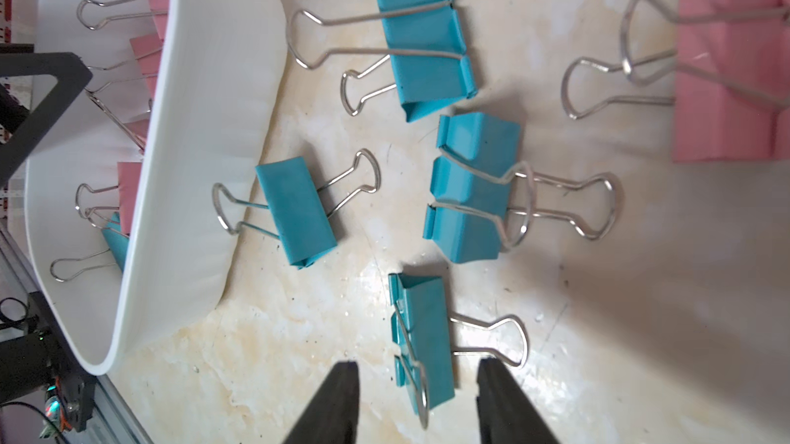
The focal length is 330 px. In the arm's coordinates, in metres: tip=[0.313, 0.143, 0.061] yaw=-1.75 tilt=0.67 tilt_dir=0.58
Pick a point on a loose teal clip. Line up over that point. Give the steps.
Loose teal clip: pixel (424, 337)
Where the gripper would land: (475, 325)
Error right in the image ≈ -0.018 m
Error up in the image ≈ -0.003 m
Image right, in the arm's axes = (cos(yaw), sin(yaw)) = (cos(-1.75), sin(-1.75)) = (-0.178, -0.984)
Image up, in the arm's axes = (-sin(yaw), cos(yaw)) = (0.984, -0.178)
Move = error right × image right + error up × image up = -0.018 × (-0.178, -0.984) + (-0.003) × (0.984, -0.178) = (0.000, 0.018) m
Target = tip + move = (0.313, 0.143) + (0.000, 0.018) = (0.313, 0.161) m
Distance to move = √(0.000² + 0.018²) = 0.018 m
Lined up to begin with (within 0.02 m)? 0.018 < 0.02, so yes
